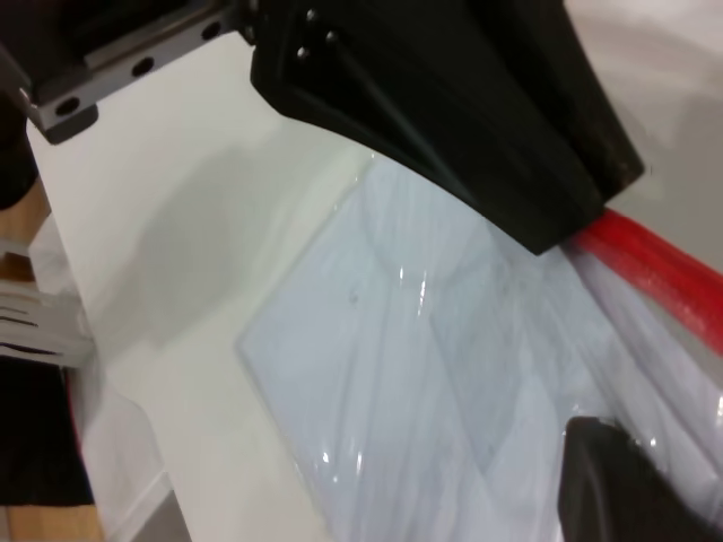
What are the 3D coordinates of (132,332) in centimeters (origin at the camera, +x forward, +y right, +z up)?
(48.7, -15.7, -3.9)

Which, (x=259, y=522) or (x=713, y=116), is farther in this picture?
(x=259, y=522)

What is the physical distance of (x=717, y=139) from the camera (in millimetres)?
250

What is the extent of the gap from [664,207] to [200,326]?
283mm

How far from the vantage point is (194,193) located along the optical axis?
1.564ft

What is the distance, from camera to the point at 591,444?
0.111m

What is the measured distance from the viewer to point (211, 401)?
16.15 inches

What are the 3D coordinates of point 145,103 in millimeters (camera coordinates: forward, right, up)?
(556, -169, 140)

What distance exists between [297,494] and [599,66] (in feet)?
0.802

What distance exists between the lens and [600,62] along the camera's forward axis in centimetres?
29.1

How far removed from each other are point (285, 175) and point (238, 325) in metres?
0.095

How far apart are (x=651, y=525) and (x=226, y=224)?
1.242ft

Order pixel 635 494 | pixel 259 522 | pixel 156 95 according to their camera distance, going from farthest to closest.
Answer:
pixel 156 95 > pixel 259 522 > pixel 635 494

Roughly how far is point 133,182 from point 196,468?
0.242 metres

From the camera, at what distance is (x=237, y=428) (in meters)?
0.389

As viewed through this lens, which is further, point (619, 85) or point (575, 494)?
point (619, 85)

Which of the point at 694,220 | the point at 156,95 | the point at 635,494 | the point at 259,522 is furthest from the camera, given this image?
the point at 156,95

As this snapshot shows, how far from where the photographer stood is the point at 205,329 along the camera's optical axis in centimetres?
43.1

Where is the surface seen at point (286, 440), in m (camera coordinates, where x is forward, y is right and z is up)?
(0.360, -0.036, -0.086)

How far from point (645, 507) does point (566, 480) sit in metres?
0.021

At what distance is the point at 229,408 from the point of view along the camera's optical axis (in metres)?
0.398

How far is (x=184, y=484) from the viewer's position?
407 mm

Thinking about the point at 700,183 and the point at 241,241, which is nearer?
the point at 700,183
